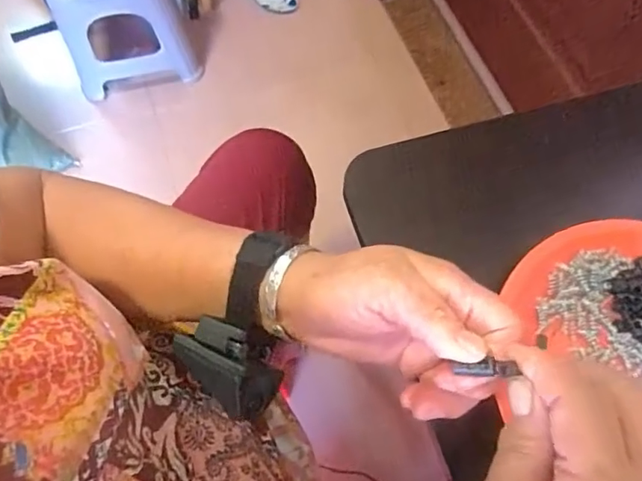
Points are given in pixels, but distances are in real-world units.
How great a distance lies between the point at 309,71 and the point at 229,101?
0.251 meters

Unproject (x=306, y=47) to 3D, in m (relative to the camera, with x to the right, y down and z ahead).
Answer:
(-0.041, -0.535, 1.391)

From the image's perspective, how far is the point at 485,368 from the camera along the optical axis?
22.6 cm

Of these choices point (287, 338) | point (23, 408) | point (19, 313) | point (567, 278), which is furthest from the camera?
point (567, 278)

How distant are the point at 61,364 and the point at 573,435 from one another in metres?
0.211

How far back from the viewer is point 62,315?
246 millimetres

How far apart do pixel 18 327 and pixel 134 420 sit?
0.229 feet

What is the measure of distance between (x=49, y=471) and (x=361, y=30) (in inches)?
51.54

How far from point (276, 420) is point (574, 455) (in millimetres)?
285

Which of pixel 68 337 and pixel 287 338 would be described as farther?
pixel 287 338

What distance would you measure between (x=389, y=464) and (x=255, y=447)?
2.310ft

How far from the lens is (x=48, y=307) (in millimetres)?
244

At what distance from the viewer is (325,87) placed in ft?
4.374

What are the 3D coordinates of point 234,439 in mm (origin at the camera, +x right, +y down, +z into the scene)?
(-56, 128, 322)

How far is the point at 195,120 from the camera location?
1470 millimetres

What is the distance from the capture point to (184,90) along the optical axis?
4.510 ft

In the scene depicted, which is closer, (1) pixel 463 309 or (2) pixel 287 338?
(1) pixel 463 309

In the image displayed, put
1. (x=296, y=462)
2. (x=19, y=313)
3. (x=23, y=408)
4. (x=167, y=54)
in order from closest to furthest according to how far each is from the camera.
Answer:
(x=23, y=408) < (x=19, y=313) < (x=296, y=462) < (x=167, y=54)

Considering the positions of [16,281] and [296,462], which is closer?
[16,281]

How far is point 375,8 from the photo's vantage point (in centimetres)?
133.5

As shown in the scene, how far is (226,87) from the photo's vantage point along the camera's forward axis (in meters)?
1.441

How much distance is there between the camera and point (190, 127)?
1.489 m

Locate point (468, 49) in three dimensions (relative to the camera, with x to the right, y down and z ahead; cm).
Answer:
(42.9, -55.3, 145.4)
